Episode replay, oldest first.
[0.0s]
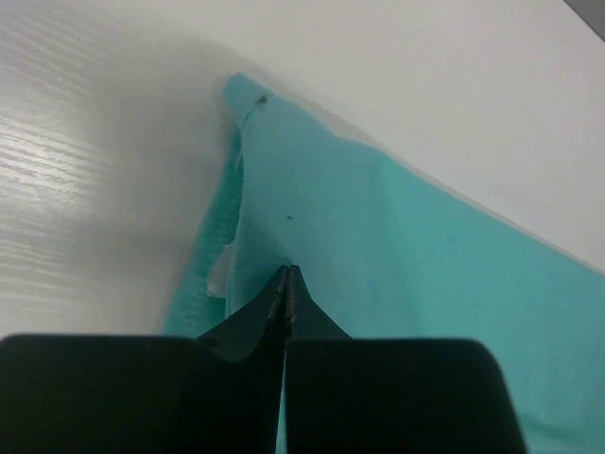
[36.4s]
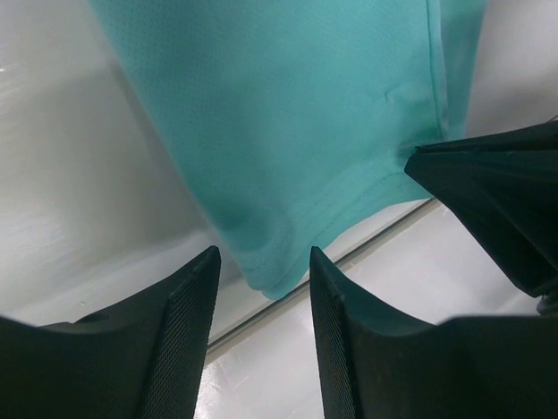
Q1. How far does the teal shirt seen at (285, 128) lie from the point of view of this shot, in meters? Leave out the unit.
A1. 0.149

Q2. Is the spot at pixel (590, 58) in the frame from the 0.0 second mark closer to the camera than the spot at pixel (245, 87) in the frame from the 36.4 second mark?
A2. Nope.

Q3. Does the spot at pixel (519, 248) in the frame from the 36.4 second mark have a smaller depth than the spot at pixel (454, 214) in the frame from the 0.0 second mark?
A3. Yep.

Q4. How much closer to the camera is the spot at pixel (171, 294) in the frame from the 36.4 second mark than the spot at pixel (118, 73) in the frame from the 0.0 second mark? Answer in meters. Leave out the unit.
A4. 0.040

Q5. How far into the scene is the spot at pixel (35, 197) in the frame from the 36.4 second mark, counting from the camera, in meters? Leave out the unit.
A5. 0.114

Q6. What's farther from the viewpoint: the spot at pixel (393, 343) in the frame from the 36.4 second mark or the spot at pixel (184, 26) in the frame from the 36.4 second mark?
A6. spot at pixel (184, 26) in the frame from the 36.4 second mark

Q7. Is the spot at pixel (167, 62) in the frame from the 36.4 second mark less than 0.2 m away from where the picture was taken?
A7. Yep.

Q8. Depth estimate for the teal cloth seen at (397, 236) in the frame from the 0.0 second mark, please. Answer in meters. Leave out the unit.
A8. 0.194

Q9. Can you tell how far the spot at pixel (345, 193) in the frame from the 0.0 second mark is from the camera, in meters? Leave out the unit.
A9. 0.175

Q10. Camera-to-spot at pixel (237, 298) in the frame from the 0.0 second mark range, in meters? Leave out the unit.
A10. 0.160

